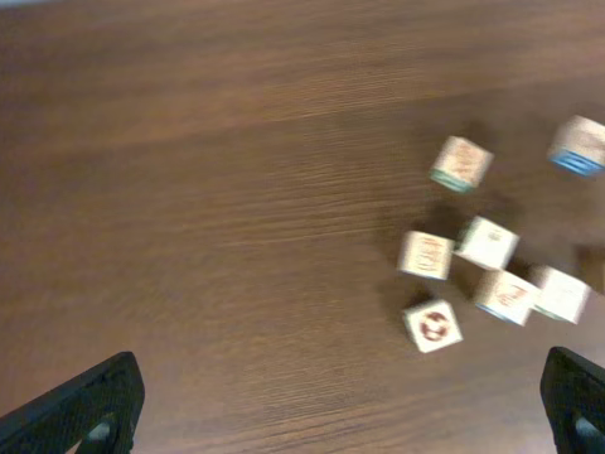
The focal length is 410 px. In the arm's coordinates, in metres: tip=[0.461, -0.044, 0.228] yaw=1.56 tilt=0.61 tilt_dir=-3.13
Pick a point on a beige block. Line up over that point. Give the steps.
Beige block: pixel (432, 325)
Going straight down, the gripper lands at: (348, 317)
Gap right in the image ≈ 0.062 m
Gap up in the image ≈ -0.004 m
Image right, in the arm's axes = (cos(yaw), sin(yaw)) = (cos(1.56), sin(1.56)) = (0.011, 1.000)
Image up, in the arm's axes = (-sin(yaw), cos(yaw)) = (-1.000, 0.011)
Move = gap right × image right + gap up × image up = 0.062 × (0.011, 1.000) + (-0.004) × (-1.000, 0.011) = (0.005, 0.062) m
New position = tip + move = (0.461, -0.044) + (0.005, 0.062) = (0.466, 0.018) m
Distance to move = √(0.005² + 0.062²) = 0.062 m
Lined up already (within 0.02 m)? 0.062 ≥ 0.02, so no
